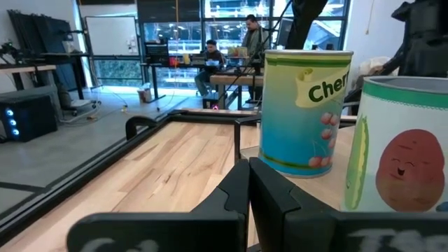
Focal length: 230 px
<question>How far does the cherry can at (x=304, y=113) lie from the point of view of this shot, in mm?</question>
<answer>170 mm</answer>
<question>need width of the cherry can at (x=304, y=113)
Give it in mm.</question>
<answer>61 mm</answer>
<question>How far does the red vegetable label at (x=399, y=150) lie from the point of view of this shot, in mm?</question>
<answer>104 mm</answer>
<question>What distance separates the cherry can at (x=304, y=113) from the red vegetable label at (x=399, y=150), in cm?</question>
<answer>7.3 cm</answer>
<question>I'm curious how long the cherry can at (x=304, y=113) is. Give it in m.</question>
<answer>0.096 m</answer>
